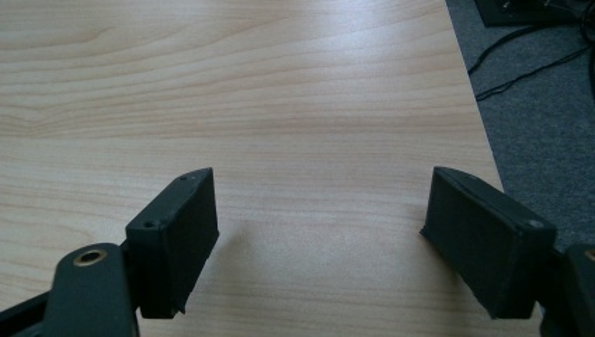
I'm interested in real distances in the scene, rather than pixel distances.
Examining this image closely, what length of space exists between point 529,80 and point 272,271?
136.8cm

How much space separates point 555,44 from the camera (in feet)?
3.867

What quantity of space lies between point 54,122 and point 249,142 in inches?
4.02

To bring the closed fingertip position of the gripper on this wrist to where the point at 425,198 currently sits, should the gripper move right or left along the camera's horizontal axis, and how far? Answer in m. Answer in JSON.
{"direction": "right", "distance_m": 0.039}

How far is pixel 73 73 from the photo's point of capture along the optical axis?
16.9 centimetres

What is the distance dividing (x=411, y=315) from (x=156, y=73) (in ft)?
0.528

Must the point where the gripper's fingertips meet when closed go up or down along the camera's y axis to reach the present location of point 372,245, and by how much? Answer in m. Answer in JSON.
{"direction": "down", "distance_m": 0.020}

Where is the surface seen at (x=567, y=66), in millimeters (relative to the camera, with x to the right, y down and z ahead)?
(996, -373, 1115)

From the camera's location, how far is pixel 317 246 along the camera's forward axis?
0.352 feet

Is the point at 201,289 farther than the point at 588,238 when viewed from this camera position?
No

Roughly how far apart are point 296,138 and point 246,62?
0.188ft

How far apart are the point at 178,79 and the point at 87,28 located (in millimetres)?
88

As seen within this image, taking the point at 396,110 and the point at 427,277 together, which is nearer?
the point at 427,277

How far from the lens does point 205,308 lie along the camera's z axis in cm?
10.1

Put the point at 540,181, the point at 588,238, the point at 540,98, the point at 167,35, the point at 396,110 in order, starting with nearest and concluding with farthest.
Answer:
the point at 396,110, the point at 167,35, the point at 588,238, the point at 540,181, the point at 540,98

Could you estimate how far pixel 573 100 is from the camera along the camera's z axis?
1.037m

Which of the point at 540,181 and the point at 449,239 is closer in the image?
the point at 449,239

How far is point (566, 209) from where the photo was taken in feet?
2.800

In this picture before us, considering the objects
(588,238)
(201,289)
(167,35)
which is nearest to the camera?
(201,289)

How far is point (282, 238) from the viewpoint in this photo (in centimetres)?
11.0

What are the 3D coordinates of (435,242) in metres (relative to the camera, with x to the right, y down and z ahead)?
(0.046, 0.025, 0.101)

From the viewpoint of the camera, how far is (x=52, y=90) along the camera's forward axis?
163mm

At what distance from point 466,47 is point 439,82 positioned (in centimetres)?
133.4

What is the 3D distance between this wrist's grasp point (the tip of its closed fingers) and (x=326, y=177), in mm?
9

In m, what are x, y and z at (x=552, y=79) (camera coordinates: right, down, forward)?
(0.924, -0.321, 1.096)

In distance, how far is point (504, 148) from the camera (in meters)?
0.979

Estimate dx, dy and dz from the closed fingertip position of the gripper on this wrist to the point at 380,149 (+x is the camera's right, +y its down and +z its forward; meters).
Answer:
(0.026, -0.014, 0.012)
